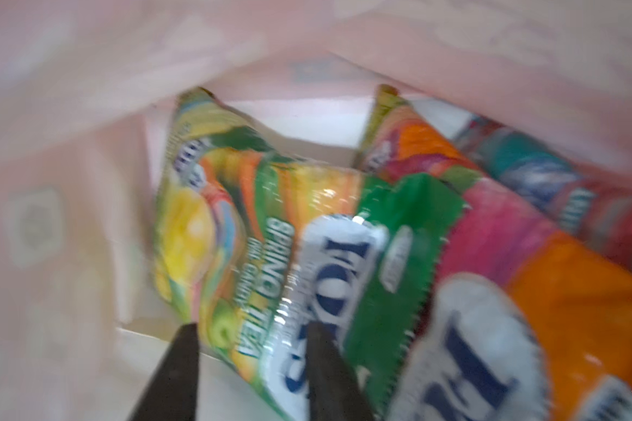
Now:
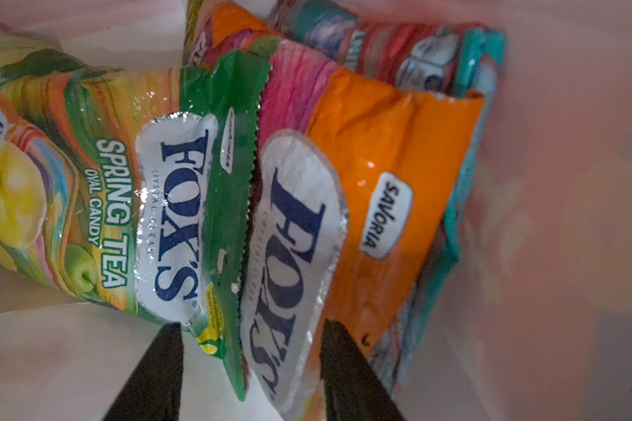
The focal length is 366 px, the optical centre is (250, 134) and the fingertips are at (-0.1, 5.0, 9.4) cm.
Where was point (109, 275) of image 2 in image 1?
[245, 341]
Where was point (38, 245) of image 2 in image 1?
[196, 287]
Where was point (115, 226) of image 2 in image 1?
[262, 296]
